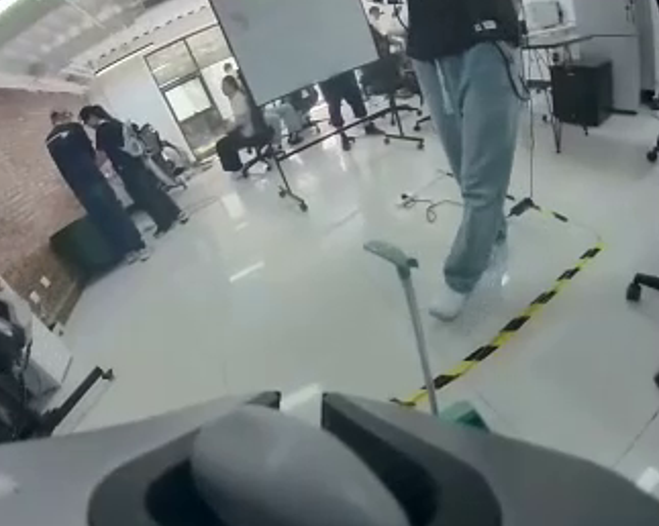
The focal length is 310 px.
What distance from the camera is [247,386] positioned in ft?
4.013

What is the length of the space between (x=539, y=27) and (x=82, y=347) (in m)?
4.626

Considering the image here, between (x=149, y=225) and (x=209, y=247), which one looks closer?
(x=209, y=247)

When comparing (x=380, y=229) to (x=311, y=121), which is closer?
(x=380, y=229)

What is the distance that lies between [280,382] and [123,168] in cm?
283.4

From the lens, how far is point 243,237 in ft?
7.919

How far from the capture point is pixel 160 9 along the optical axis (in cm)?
315.1

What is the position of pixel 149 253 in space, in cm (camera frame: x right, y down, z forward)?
(-186.4, -8.3, 289.3)

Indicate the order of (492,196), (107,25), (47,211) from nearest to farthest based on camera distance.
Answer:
(492,196), (47,211), (107,25)

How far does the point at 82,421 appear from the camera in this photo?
1289mm

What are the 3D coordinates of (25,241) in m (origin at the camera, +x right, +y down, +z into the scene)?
(-2.913, -0.174, 2.169)

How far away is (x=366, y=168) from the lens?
2.680 meters

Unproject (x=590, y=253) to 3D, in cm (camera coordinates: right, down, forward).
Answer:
(112.5, -2.8, 112.2)

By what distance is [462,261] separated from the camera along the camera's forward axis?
1.045m

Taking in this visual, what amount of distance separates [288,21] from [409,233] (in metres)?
1.852

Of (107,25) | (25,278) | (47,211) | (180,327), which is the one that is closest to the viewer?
(180,327)

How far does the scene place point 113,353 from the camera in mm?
1713

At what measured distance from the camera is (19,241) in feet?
6.850

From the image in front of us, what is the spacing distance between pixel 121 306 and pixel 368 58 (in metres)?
2.958

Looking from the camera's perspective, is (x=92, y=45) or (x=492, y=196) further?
(x=92, y=45)

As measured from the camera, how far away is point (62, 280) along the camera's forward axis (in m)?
2.524

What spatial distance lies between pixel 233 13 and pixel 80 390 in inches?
106.08

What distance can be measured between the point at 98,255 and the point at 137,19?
11.193 ft
